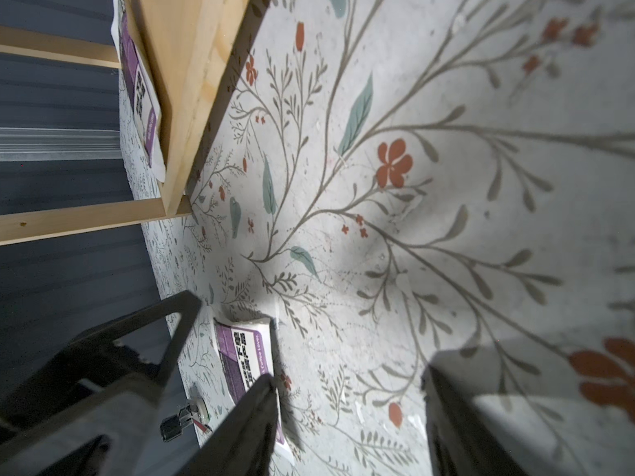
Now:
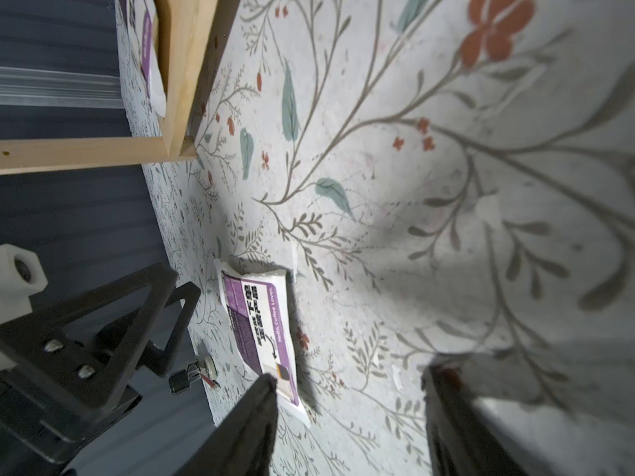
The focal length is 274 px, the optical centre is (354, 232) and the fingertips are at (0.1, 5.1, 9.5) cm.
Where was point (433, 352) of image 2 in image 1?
[381, 389]
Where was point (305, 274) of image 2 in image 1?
[285, 323]
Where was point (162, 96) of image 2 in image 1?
[162, 167]
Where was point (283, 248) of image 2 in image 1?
[267, 299]
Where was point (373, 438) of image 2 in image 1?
[346, 469]
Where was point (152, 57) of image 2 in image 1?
[155, 140]
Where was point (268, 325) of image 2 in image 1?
[255, 369]
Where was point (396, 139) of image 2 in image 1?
[343, 226]
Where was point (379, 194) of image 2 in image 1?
[335, 263]
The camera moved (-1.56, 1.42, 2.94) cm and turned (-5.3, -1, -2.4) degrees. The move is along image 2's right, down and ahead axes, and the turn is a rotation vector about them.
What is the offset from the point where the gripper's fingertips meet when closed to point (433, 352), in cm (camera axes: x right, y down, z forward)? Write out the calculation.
Match in image 1: (381, 389)
Lens distortion: small
Without the rotation = (381, 389) rotated by (5.3, 1, 2.4) degrees = (379, 358)
Shift in x = 379 - 433 = -54 px
Pixels from centre = 379 - 354 = 25 px
Depth = (focal length · move right - pixels from centre · move ahead) / shift = (274 · (-1.56) - 25 · 2.94) / (-54) = (-427.44 - 73.5) / (-54) = -500.94 / (-54) = 9.3 cm
Right of the camera ≈ 2.7 cm
Down from the camera ≈ 3.8 cm
From the fingertips = (right, down, depth) - fingertips = (2.7, 3.8, 9.3) - (0.1, 5.1, 9.5) = (2.6, -1.3, -0.2) cm
Between the fingers? maybe
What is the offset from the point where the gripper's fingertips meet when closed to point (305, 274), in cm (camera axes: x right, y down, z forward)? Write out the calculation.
Match in image 1: (285, 323)
Lens distortion: small, but non-square pixels can throw off triangulation
Depth by eye ≈ 15.2 cm
Right of the camera = (x - centre x) · depth / focal length = (305 - 354) · 15.2 / 274 = -2.7 cm
Down from the camera = (y - centre y) · depth / focal length = (274 - 232) · 15.2 / 274 = 2.3 cm
From the fingertips = (right, down, depth) - fingertips = (-2.7, 2.3, 15.2) - (0.1, 5.1, 9.5) = (-2.8, -2.8, 5.7) cm
Between the fingers? no
